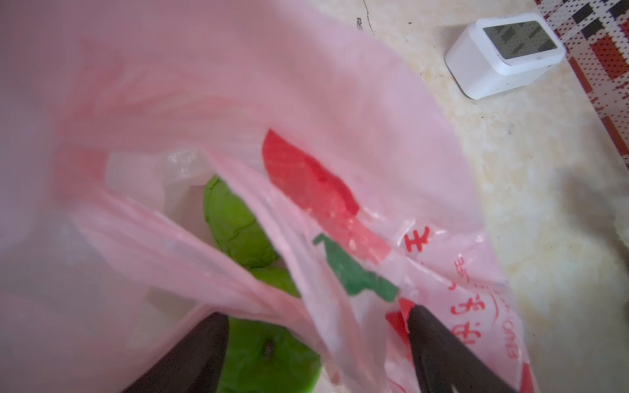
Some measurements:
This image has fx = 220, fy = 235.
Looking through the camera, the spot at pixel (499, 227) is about 0.25 m away.
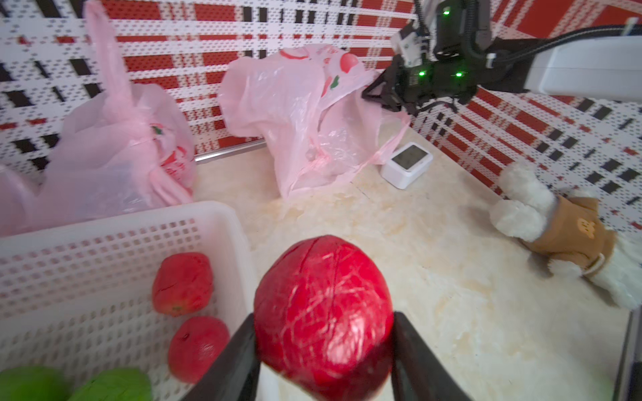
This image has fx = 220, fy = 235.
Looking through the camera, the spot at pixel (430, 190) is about 0.57 m away.
